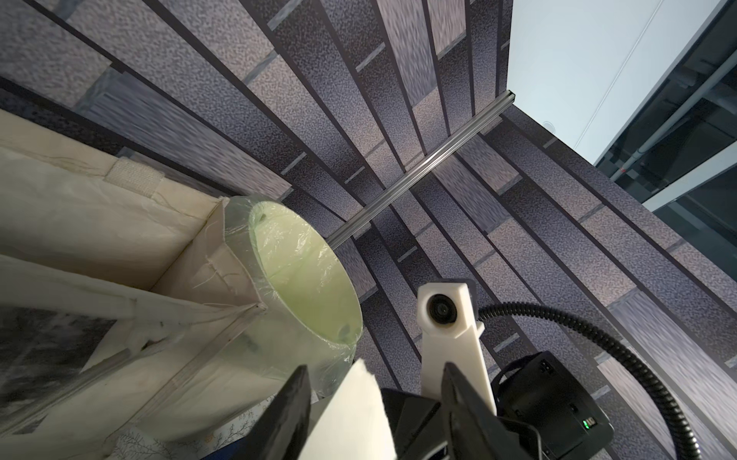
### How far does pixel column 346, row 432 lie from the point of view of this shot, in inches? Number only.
3.2

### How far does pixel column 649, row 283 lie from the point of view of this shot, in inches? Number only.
22.9

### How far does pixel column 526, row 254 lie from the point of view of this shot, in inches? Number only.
27.0

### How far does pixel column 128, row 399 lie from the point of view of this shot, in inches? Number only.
11.1

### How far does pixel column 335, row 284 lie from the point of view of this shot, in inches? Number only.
21.1

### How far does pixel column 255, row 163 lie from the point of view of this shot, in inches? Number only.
21.1

